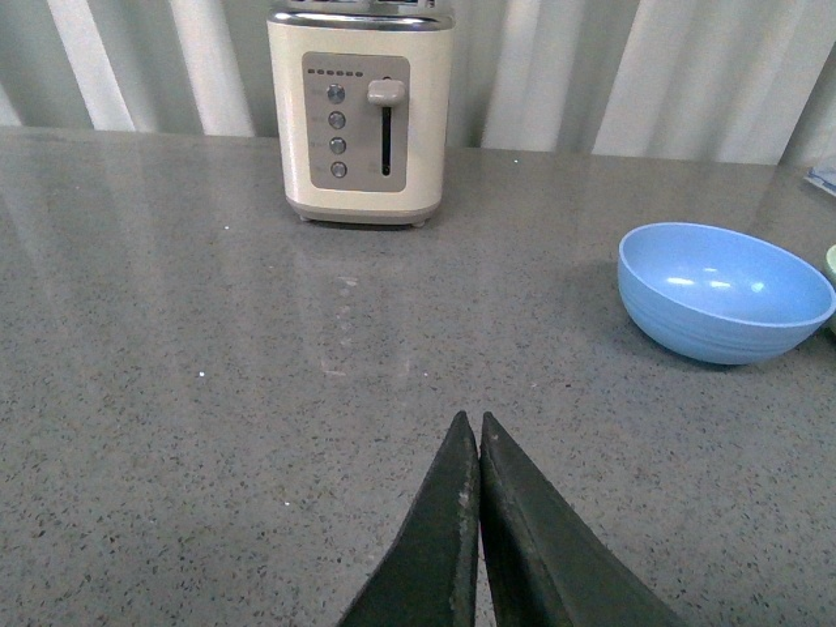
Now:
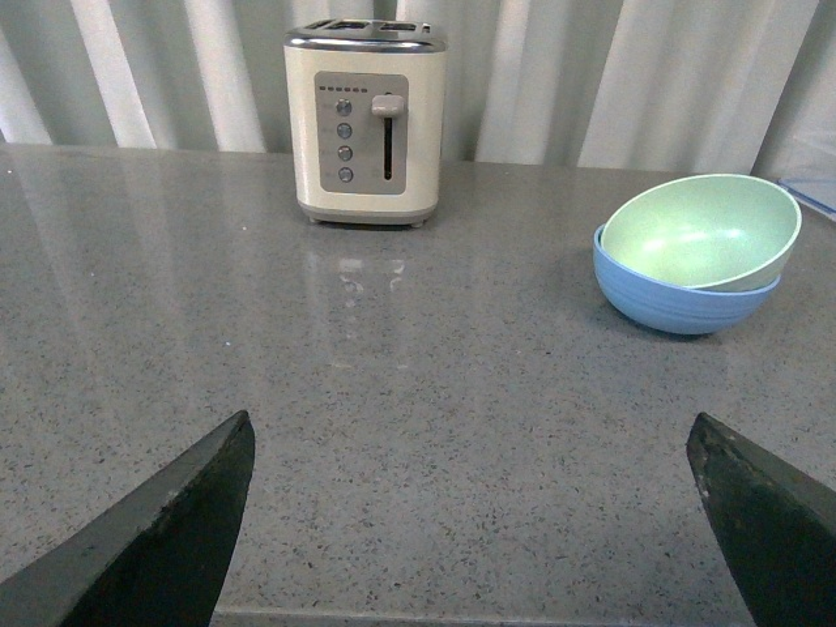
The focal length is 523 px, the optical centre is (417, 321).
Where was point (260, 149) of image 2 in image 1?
[247, 133]
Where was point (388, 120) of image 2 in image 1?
[386, 109]
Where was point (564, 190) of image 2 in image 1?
[578, 181]
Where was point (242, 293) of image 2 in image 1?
[221, 308]
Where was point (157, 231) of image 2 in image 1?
[130, 230]
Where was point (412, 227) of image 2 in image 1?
[412, 227]
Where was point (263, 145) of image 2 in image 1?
[250, 128]
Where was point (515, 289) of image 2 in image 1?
[528, 303]
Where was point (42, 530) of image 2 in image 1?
out of view
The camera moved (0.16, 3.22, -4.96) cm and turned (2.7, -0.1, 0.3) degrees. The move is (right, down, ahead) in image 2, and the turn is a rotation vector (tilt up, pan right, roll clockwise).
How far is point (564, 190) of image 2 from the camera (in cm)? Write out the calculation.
Same point in image 1: (578, 181)
Lens distortion: small
Corrected for the turn = (578, 181) rotated by (-2.7, 0.1, -0.3) degrees = (576, 206)
Disparity in y = 206 − 190 = 16 px
Pixels from centre = 206 − 321 = -115 px
Depth = (focal length × move down − pixels from centre × move ahead) / disparity = (523 × 3.22 − (-115) × (-4.96)) / 16 = (1684.06 − 570.4) / 16 = 1113.66 / 16 = 69.6 cm
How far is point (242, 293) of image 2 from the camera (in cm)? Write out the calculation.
Same point in image 1: (221, 308)
Lens distortion: small
Corrected for the turn = (221, 308) rotated by (-2.7, 0.1, -0.3) degrees = (222, 334)
Disparity in y = 334 − 293 = 41 px
Pixels from centre = 334 − 321 = 13 px
Depth = (focal length × move down − pixels from centre × move ahead) / disparity = (523 × 3.22 − 13 × (-4.96)) / 41 = (1684.06 − (-64.48)) / 41 = 1748.54 / 41 = 42.6 cm
